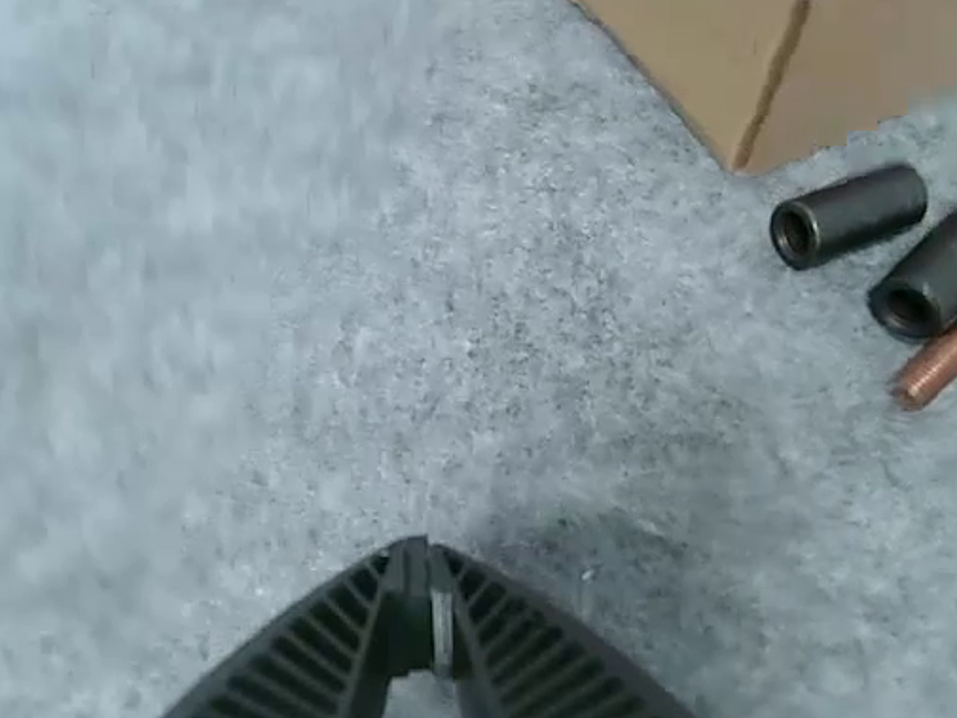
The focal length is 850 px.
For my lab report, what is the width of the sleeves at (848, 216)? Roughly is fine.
2 centimetres
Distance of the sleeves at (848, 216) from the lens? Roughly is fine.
21 centimetres
